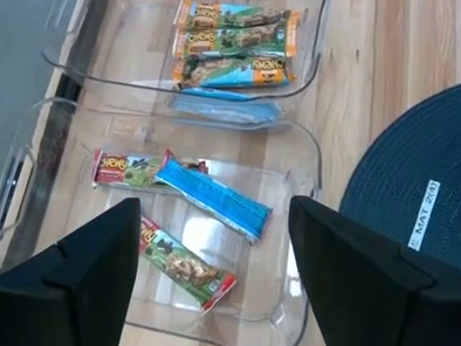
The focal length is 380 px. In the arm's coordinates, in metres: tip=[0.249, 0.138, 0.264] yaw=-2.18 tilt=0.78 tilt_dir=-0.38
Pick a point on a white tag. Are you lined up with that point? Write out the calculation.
White tag: at (425, 214)
Spot straight below the gripper: (256, 281)
Offset right in the image ≈ 0.156 m
Offset up in the image ≈ 0.055 m
Image right, in the arm's axes = (cos(yaw), sin(yaw)) = (cos(-2.18), sin(-2.18)) = (-0.572, -0.820)
Image up, in the arm's axes = (-sin(yaw), cos(yaw)) = (0.820, -0.572)
Move = offset right · image right + offset up · image up = 0.156 · (-0.572, -0.820) + 0.055 · (0.820, -0.572) = (-0.044, -0.159) m
New position = tip + move = (0.249, 0.138) + (-0.044, -0.159) = (0.205, -0.021) m
Length of the move = √((-0.044)² + (-0.159)²) = 0.165 m
Lined up (within 0.02 m)? 0.165 ≥ 0.02, so no
